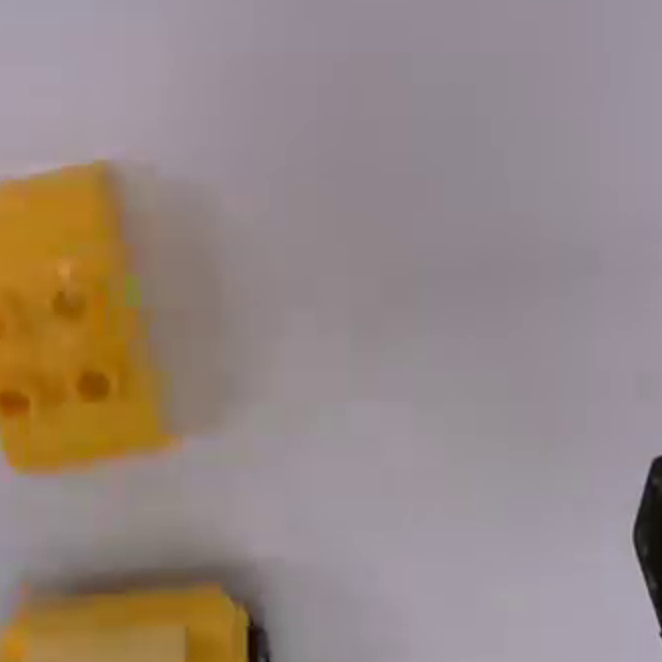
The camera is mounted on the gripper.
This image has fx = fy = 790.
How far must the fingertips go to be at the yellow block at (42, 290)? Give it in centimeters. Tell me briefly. 6.2 cm away.
